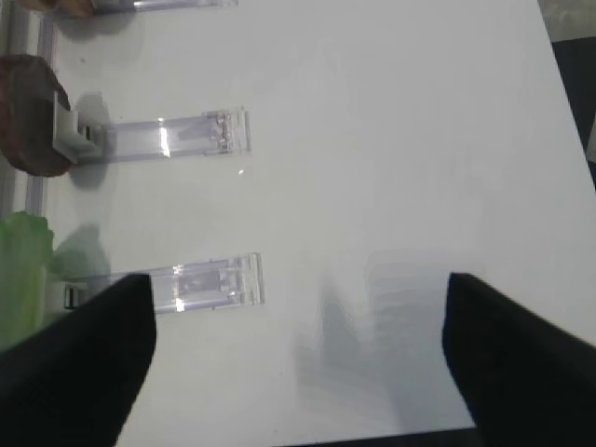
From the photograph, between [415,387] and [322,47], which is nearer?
[415,387]

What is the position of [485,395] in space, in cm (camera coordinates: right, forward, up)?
(4.0, 10.0, -4.1)

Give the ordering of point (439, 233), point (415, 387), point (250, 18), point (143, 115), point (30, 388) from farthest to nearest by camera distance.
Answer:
point (250, 18) > point (143, 115) > point (439, 233) > point (415, 387) > point (30, 388)

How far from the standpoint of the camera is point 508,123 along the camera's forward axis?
1.249 feet

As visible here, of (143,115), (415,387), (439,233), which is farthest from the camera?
(143,115)

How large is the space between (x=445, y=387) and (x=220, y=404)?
158mm

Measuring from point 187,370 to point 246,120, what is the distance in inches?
7.91

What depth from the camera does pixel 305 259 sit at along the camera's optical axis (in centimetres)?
34.8

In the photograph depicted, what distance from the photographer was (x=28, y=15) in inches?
16.15

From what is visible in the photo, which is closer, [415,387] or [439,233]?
[415,387]

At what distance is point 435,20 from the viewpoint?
1.344 ft

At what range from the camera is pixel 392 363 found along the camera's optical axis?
0.326 meters

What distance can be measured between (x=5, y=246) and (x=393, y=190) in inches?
10.57

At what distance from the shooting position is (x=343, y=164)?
0.372 m

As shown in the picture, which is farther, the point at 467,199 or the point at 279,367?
the point at 467,199

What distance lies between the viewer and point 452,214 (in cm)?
35.9

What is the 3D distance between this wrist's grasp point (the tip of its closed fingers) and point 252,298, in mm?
224

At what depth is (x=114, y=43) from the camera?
40.6cm

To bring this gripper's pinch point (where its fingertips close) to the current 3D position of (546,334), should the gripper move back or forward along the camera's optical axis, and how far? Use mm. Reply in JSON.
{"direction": "back", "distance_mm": 36}

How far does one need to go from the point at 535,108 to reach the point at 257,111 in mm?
233

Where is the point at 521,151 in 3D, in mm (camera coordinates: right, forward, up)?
(181, 374, 47)

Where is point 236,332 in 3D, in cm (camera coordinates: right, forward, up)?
(-4.7, 33.2, -9.0)

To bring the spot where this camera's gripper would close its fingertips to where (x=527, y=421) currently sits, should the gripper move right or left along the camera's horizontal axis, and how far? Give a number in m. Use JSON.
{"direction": "right", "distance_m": 0.042}

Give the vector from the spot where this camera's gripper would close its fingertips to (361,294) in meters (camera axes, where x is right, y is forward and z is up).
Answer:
(0.046, 0.218, -0.039)

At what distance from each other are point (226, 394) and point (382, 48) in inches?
12.17

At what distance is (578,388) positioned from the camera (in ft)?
0.225

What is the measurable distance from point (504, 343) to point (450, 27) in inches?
14.93
